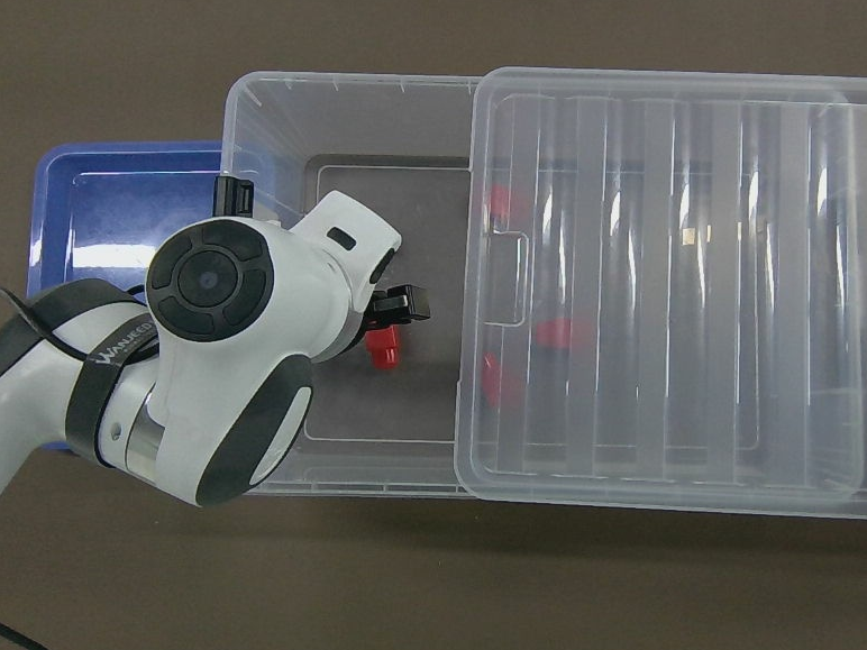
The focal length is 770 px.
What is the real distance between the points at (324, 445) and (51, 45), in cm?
56.3
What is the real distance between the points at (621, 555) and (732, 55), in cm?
57.8
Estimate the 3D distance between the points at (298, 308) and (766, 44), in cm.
67.8
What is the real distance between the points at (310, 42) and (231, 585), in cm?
61.1
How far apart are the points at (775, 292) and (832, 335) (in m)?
0.063
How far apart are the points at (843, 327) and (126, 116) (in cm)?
80.0
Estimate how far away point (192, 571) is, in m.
0.817
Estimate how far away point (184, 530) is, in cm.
82.1
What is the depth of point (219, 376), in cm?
43.3
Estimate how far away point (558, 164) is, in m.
0.842
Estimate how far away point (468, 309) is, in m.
0.672
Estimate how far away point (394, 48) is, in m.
0.891
